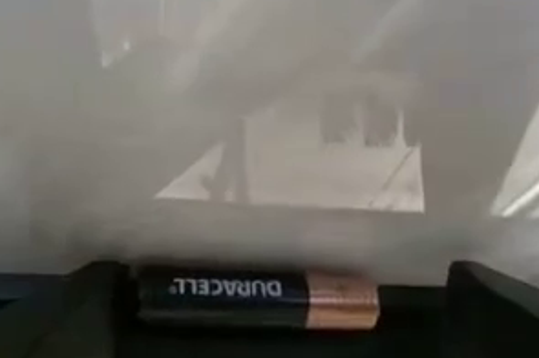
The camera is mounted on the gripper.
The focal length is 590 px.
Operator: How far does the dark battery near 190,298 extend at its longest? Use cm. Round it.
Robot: 4
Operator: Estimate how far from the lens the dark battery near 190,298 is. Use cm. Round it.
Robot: 10
